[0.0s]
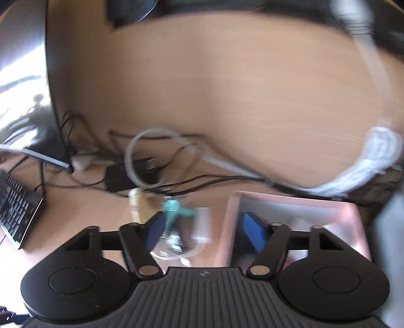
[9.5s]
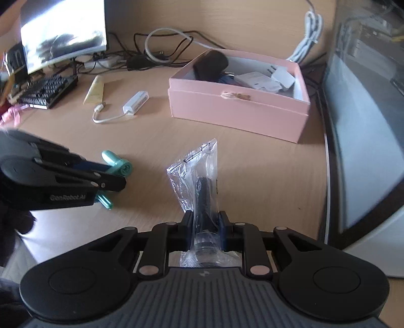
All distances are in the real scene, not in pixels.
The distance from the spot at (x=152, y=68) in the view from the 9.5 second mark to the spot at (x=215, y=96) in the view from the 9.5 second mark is 0.32 meters.
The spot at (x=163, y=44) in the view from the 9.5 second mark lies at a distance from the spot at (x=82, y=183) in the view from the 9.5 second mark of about 0.52 meters.
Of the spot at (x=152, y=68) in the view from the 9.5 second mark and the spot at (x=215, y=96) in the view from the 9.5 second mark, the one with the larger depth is the spot at (x=152, y=68) in the view from the 9.5 second mark.
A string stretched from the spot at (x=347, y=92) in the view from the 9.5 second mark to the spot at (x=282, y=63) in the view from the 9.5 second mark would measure 0.19 meters.
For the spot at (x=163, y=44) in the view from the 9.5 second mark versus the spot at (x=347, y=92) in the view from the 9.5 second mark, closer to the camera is the spot at (x=347, y=92) in the view from the 9.5 second mark.
